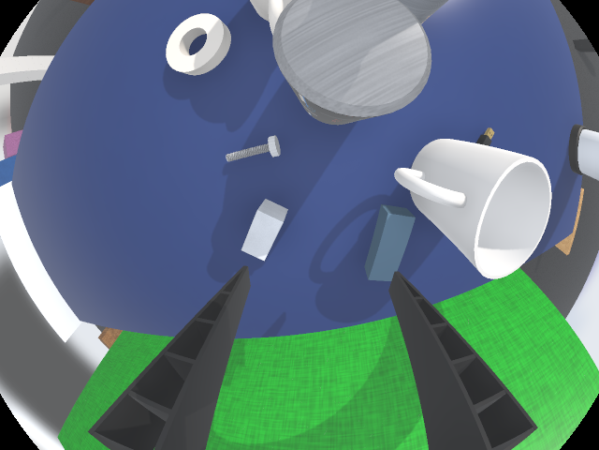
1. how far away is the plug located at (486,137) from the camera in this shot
The plug located at (486,137) is at a depth of 15.1 cm.
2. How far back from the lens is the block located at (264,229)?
The distance between the camera and the block located at (264,229) comes out to 19.3 cm.
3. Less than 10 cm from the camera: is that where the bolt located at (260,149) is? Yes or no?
No
